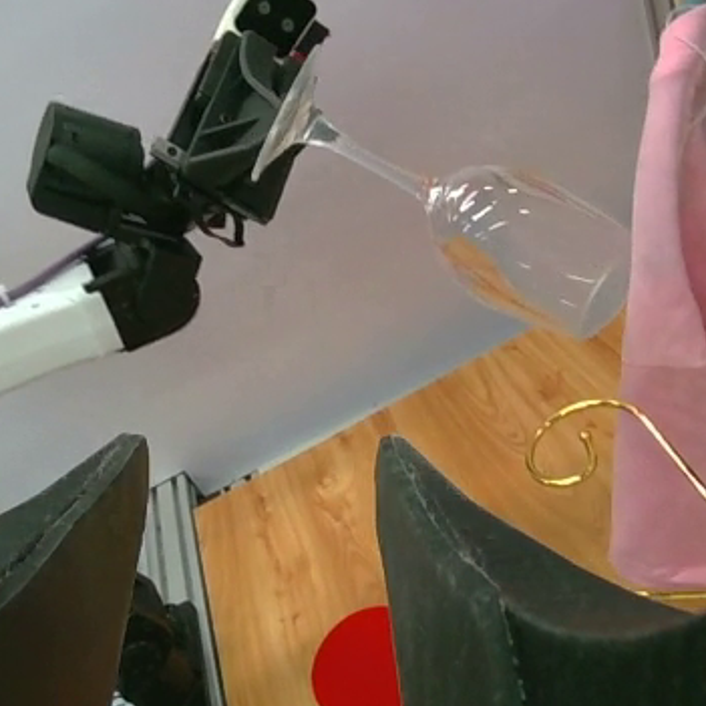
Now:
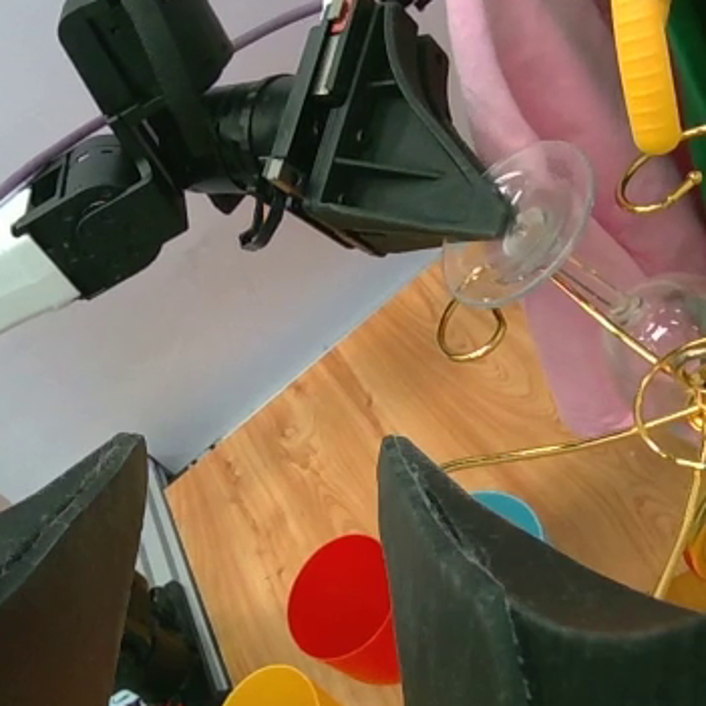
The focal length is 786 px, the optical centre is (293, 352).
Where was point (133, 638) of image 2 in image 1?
[144, 651]
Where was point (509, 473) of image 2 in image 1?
hidden
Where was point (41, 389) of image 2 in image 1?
[98, 390]
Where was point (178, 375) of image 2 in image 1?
[229, 402]
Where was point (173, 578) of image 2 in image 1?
[188, 599]
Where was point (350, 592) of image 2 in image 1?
[374, 661]
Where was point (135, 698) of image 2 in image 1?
out of view
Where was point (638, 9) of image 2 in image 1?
out of view
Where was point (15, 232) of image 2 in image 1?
moved
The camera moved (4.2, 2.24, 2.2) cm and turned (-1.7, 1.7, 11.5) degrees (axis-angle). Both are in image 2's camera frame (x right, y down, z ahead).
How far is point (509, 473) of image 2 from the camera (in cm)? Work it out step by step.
Match in image 1: hidden, so can't triangulate
Depth by eye ≈ 68.1 cm
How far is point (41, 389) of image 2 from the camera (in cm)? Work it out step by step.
Match in image 1: (98, 390)
Lens distortion: small
With the camera's turn undone = (98, 390) rotated by (1.7, -1.7, -11.5) degrees = (83, 408)
Parallax in x = 83 - 41 = 42 px
Pixels from centre = 83 - 293 = -210 px
Depth = (focal length · move right - pixels from centre · move ahead) / parallax = (786 · 4.2 - (-210) · 2.2) / 42 = (3301.2 - (-462)) / 42 = 3763.2 / 42 = 89.6 cm
